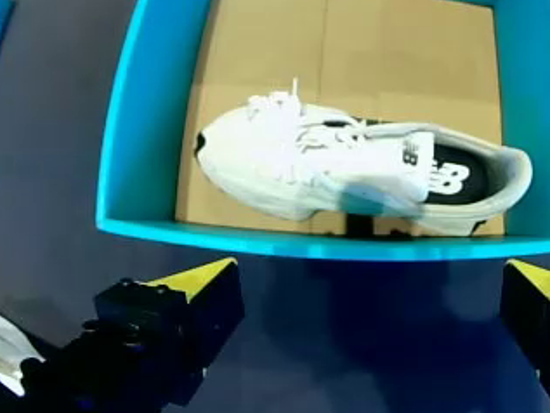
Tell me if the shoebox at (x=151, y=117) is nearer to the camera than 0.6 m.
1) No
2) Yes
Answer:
2) Yes
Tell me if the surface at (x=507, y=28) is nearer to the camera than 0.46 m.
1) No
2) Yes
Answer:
2) Yes
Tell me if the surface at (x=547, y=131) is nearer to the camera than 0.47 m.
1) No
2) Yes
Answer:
2) Yes
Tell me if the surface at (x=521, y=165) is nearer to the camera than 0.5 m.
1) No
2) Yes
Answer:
2) Yes
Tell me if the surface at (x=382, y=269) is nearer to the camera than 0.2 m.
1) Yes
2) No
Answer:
2) No
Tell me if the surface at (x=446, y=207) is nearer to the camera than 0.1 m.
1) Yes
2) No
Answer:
2) No
